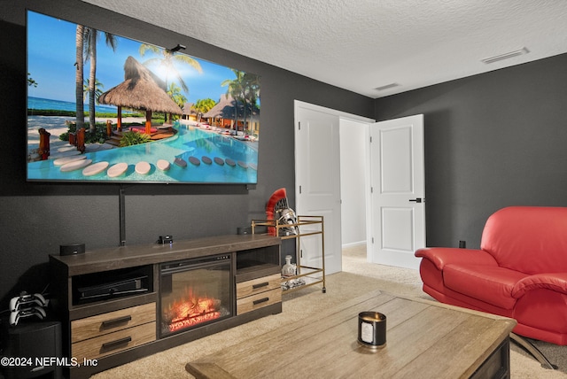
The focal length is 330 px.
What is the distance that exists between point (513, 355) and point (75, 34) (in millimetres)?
3557

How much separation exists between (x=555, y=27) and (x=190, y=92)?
131 inches

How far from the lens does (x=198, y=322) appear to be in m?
2.45

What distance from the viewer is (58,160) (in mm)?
2230

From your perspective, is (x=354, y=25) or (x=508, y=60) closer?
(x=354, y=25)

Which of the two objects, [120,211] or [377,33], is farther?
[377,33]

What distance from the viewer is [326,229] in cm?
432

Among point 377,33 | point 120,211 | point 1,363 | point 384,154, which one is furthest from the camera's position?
point 384,154

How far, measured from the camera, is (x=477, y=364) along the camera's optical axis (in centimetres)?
121

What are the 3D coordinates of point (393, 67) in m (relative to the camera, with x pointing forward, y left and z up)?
(3.99, -1.32, 1.46)

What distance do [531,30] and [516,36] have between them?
0.45 feet

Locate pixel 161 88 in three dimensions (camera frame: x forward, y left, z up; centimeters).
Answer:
(271, 99, 82)

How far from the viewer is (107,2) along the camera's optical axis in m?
2.51

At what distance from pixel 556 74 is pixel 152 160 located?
4303 millimetres

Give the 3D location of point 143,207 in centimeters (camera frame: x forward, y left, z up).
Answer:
(276, 116, -15)

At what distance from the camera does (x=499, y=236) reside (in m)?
3.04

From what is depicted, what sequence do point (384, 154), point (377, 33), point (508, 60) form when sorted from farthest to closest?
point (384, 154), point (508, 60), point (377, 33)

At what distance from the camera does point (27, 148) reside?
2.12 meters

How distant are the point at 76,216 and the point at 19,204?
34 centimetres

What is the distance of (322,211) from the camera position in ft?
14.1

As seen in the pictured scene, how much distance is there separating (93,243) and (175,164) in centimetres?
87

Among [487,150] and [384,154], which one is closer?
[487,150]

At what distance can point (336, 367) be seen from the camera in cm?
119
